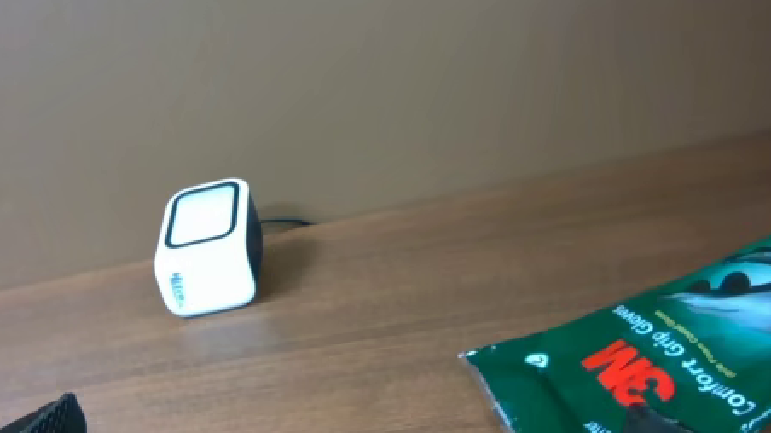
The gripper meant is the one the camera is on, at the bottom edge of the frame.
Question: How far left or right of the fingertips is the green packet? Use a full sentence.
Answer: For the fingers to line up with the green packet, the hand should shift 201 mm right.

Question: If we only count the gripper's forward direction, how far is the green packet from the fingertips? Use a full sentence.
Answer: Measured along the approach axis, the fingertips are short of the green packet by 177 mm.

